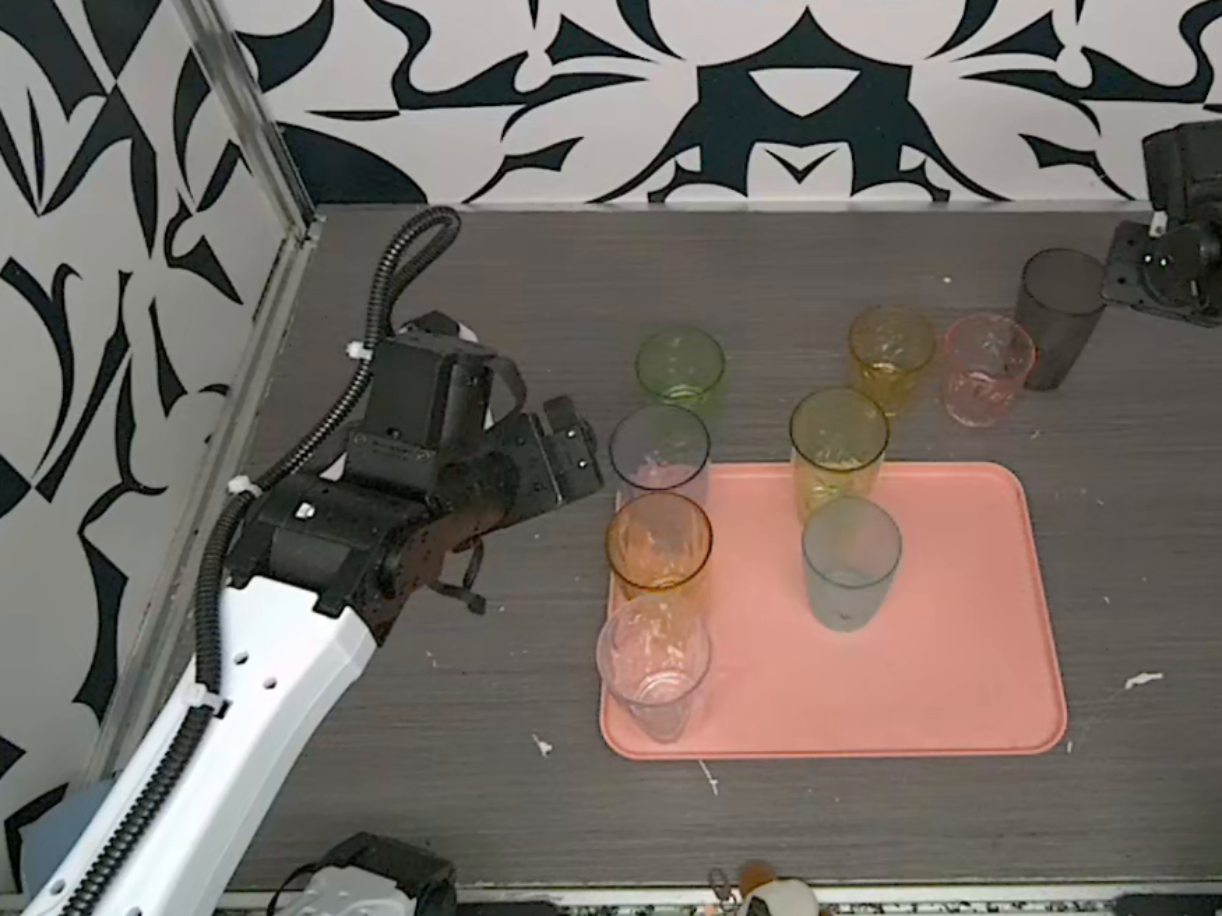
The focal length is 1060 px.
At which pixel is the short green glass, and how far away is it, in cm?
(673, 365), 102.4 cm
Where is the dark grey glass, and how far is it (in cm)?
(1066, 291), 99.1 cm
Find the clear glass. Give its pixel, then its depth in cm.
(661, 669), 87.9 cm
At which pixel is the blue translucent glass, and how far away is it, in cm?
(651, 444), 88.1 cm
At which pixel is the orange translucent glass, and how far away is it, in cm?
(652, 546), 88.4 cm
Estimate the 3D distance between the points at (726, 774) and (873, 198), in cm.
69.6
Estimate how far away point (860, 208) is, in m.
1.286
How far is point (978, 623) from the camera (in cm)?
92.9
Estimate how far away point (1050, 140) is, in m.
1.224
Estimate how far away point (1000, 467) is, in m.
1.008
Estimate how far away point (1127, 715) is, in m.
0.876
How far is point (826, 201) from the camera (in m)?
1.275
